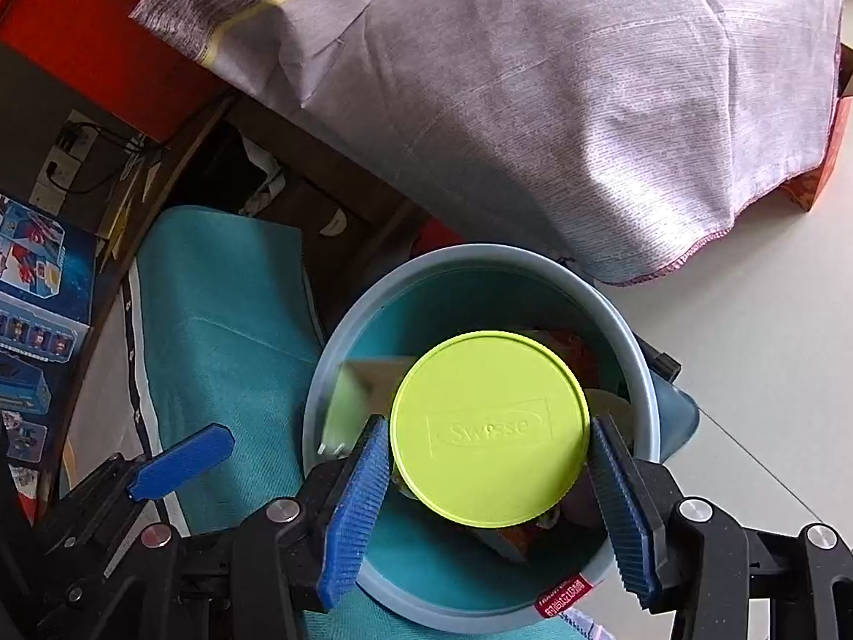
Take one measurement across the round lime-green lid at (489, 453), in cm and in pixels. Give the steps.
Actual size ~ 5.4 cm
Endpoints: (489, 330), (489, 528)
Size in pixels = 528 - 330 = 198 px
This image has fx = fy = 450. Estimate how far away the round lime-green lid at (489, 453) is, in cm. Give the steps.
Depth = focal length * actual size / size in pixels = 450 * 5.4 / 198 = 12.3 cm
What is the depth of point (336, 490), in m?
0.084
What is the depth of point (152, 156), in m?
0.506
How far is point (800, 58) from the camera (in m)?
0.259
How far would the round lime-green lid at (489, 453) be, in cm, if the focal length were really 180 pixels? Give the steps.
Depth = focal length * actual size / size in pixels = 180 * 5.4 / 198 = 4.9 cm
